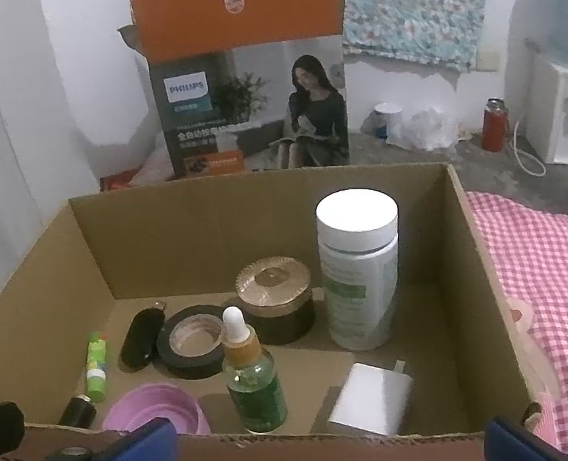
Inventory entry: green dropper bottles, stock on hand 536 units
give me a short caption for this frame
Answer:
Cardboard box holding assorted small household items
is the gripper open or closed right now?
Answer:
It looks open, with the dark tips far apart at the bottom corners.
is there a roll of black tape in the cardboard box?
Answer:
Yes, a black roll is there.
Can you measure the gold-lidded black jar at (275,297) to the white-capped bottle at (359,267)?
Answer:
6.9 cm
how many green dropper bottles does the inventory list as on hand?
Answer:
The inventory lists 536 units on hand.
